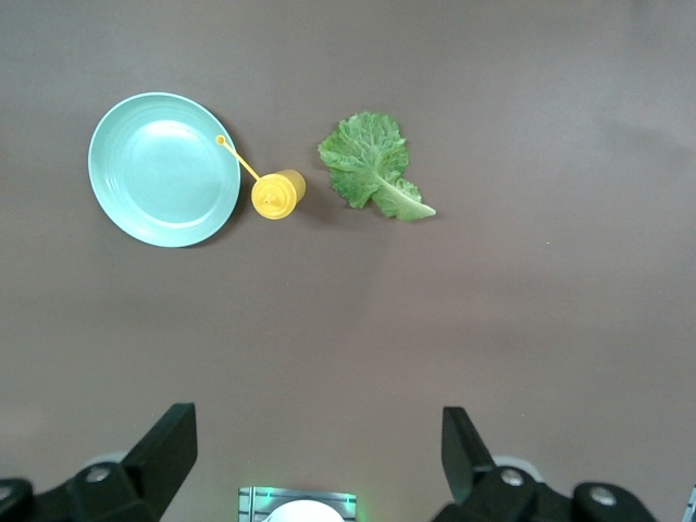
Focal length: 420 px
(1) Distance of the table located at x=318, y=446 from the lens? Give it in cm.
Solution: 68.0
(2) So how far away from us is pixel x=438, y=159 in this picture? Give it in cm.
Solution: 57.6
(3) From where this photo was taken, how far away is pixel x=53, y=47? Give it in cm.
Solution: 53.5
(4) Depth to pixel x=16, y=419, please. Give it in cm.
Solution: 66.1
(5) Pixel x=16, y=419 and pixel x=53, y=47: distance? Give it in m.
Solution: 0.559
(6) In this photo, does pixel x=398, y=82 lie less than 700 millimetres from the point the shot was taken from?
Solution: yes
